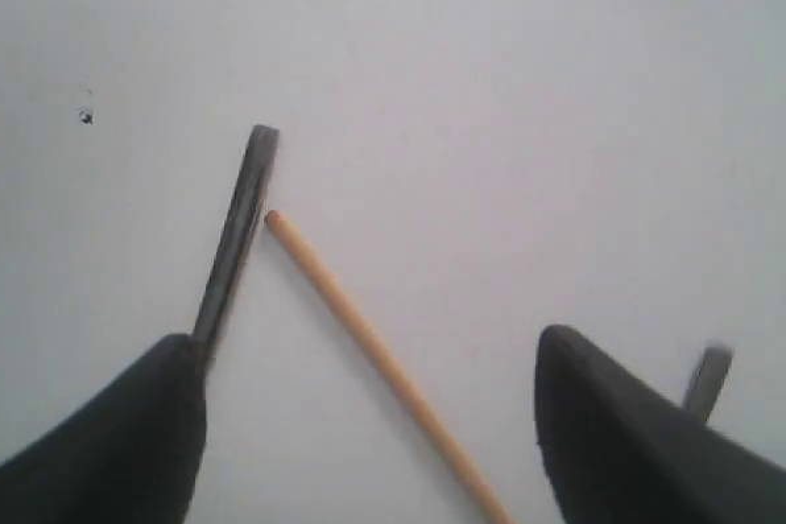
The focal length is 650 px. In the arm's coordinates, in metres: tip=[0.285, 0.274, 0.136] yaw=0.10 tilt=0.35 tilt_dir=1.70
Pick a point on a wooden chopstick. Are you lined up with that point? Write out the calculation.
Wooden chopstick: pixel (391, 367)
Going straight down, the gripper lands at: (358, 324)
Gap right in the picture ≈ 0.012 m
Gap up in the picture ≈ -0.016 m
Picture right, in the arm's axes = (cos(yaw), sin(yaw)) = (cos(0.10), sin(0.10)) = (0.995, 0.100)
Picture up, in the arm's axes = (-sin(yaw), cos(yaw)) = (-0.100, 0.995)
Move = gap right * picture right + gap up * picture up = 0.012 * (0.995, 0.100) + (-0.016) * (-0.100, 0.995) = (0.014, -0.015) m
Goal = tip + move = (0.285, 0.274) + (0.014, -0.015) = (0.299, 0.259) m
Distance to move = sqrt(0.014^2 + (-0.015)^2) = 0.021 m
Lined up (within 0.02 m)? 0.021 >= 0.02, so no
